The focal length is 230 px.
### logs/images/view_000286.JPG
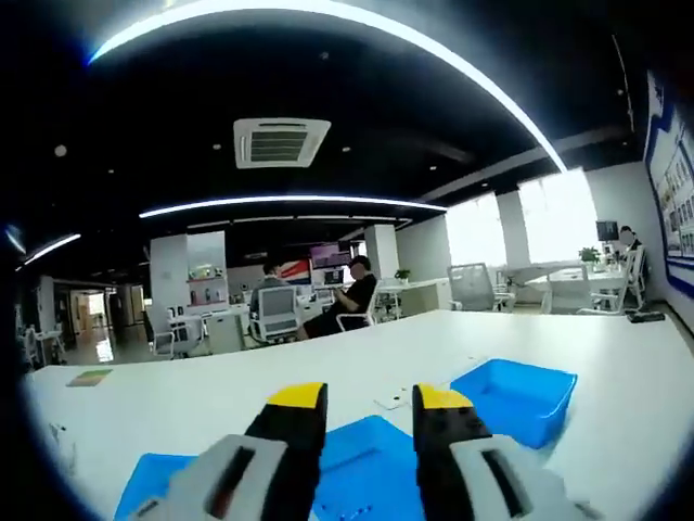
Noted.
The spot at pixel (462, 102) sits 1.64 metres from the camera.
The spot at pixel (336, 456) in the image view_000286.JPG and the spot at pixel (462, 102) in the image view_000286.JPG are 2.70 metres apart.
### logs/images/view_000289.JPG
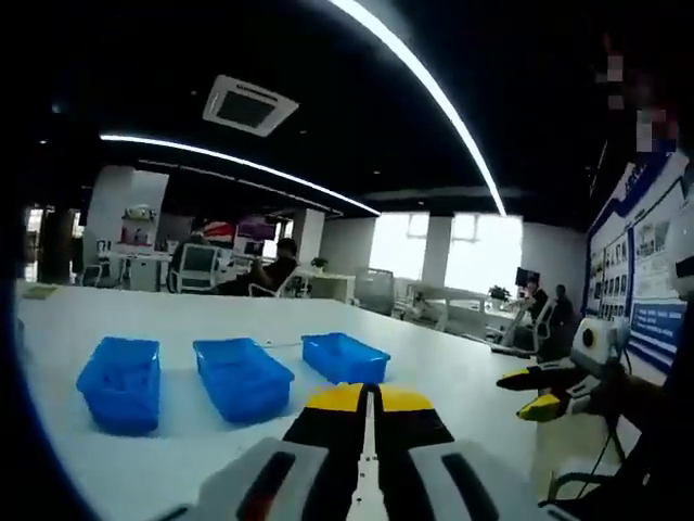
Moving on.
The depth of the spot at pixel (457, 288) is 4.53 metres.
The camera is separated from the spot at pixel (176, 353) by 0.32 metres.
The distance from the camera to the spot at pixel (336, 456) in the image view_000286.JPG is 0.21 metres.
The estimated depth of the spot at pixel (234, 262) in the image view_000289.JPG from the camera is 2.97 metres.
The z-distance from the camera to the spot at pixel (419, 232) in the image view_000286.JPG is 5.35 metres.
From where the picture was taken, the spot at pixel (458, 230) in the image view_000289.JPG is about 4.56 metres away.
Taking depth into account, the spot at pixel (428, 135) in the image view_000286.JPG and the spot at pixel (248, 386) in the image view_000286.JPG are 2.91 metres apart.
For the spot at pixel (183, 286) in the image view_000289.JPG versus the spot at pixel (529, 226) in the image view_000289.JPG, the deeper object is the spot at pixel (529, 226) in the image view_000289.JPG.
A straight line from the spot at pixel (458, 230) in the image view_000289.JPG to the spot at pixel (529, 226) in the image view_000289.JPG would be 1.62 metres long.
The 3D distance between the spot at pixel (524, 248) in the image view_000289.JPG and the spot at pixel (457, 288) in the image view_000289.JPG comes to 1.70 metres.
